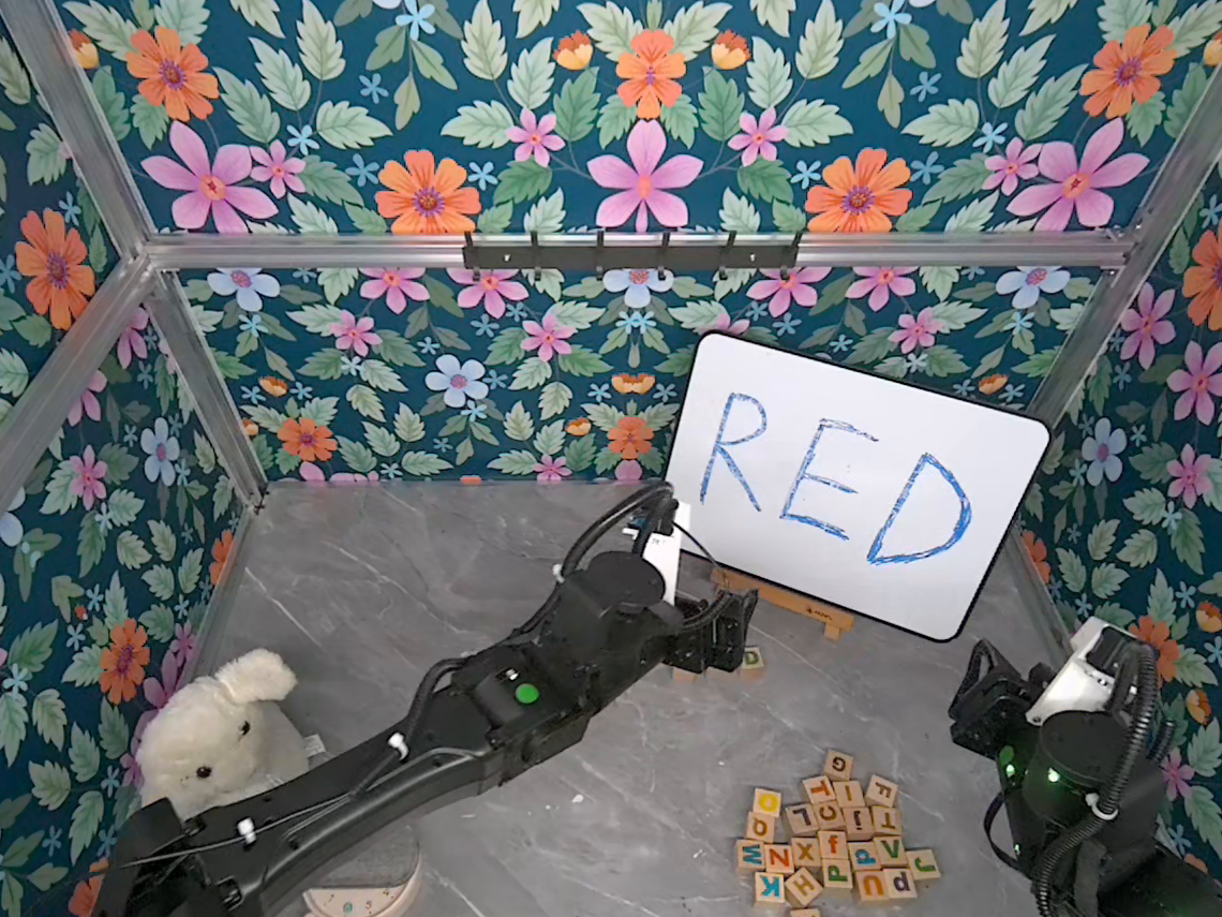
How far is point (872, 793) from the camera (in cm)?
88.9
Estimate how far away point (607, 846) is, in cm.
88.0
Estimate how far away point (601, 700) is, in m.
0.58
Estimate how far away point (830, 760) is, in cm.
91.5
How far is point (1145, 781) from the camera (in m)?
0.47
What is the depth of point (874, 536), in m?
0.97
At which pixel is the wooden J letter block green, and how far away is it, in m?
(923, 866), 0.839 m
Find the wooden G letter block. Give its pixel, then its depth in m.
(838, 766), 0.906 m
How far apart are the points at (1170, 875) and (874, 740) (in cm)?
46.6
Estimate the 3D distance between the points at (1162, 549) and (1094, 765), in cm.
61.2
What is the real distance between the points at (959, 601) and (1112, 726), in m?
0.47
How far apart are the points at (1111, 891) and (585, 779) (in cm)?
54.7
